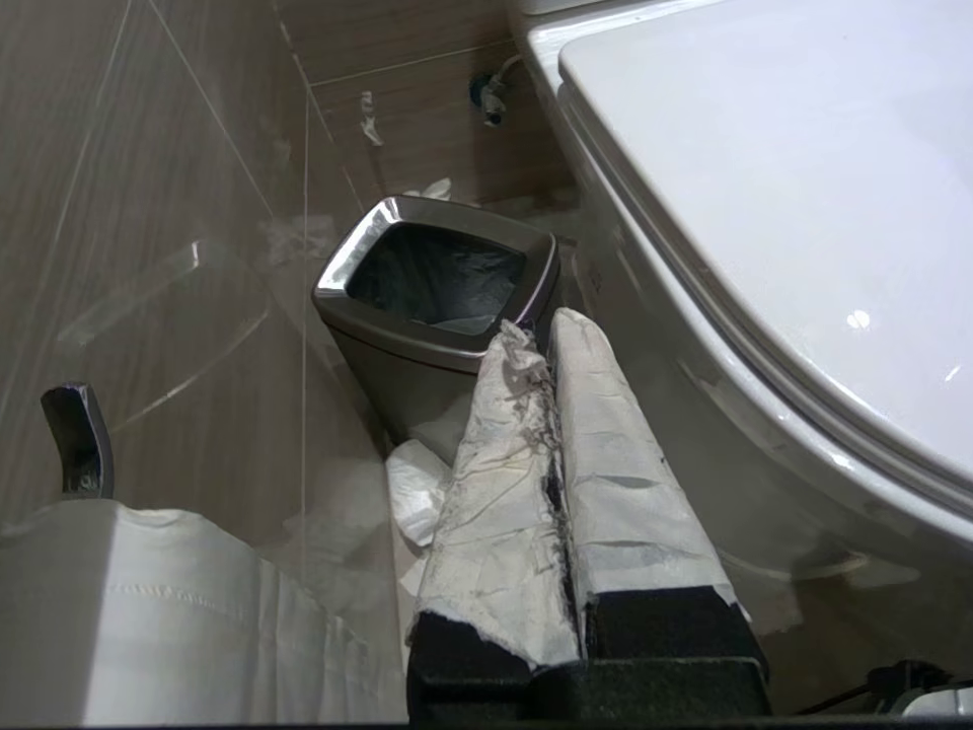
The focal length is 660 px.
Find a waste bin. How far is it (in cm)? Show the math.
Pixel: (440, 270)
Edges: (366, 392), (502, 216)
Span in the image = √((502 − 366)² + (392 − 216)²) = 222 px
True span ≈ 24.5 cm
Depth = focal length × true span / span in the image = 660 × 24.5 / 222 = 72.8 cm
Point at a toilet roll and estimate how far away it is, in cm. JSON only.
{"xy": [143, 627], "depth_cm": 17.1}
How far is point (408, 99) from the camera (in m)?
0.954
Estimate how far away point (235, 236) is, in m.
0.545
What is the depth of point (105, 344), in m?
0.343
